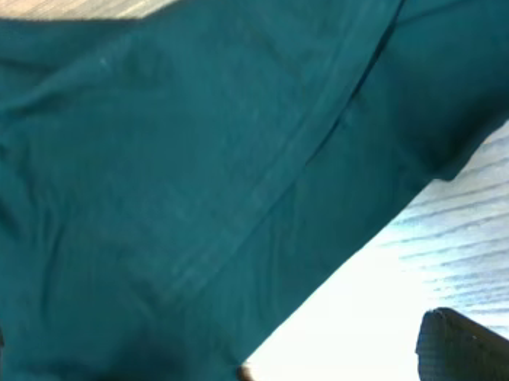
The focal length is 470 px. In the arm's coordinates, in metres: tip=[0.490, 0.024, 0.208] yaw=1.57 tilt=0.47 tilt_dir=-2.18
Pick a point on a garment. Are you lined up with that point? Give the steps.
Garment: at (130, 175)
Where the gripper would land: (343, 163)
Offset right in the picture ≈ -0.155 m
Offset up in the picture ≈ -0.020 m
Picture right, in the arm's axes = (cos(yaw), sin(yaw)) = (cos(1.57), sin(1.57)) = (0.001, 1.000)
Picture up, in the arm's axes = (-sin(yaw), cos(yaw)) = (-1.000, 0.001)
Move = offset right × picture right + offset up × picture up = -0.155 × (0.001, 1.000) + (-0.020) × (-1.000, 0.001) = (0.020, -0.155) m
Goal = tip + move = (0.490, 0.024) + (0.020, -0.155) = (0.510, -0.131) m
Length of the move = √(0.020² + (-0.155)²) = 0.156 m
Lined up (within 0.02 m)? 0.156 ≥ 0.02, so no
